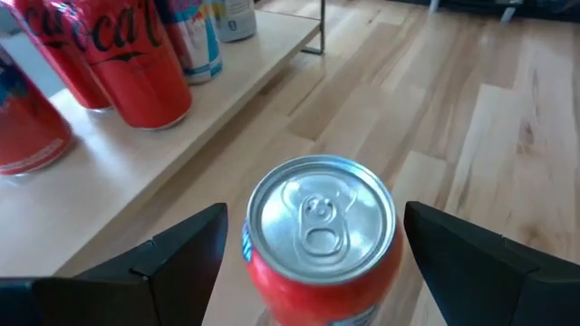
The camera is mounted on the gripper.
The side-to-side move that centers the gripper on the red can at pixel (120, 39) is 5.0 in to the left.
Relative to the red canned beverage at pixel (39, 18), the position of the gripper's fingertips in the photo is lower.
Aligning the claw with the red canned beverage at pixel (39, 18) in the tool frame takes 7.9 in to the left and 3.3 in up.
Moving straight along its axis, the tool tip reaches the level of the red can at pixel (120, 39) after 4.7 in.
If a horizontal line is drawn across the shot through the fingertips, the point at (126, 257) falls below it.
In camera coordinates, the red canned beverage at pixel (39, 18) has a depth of 8.6 in.
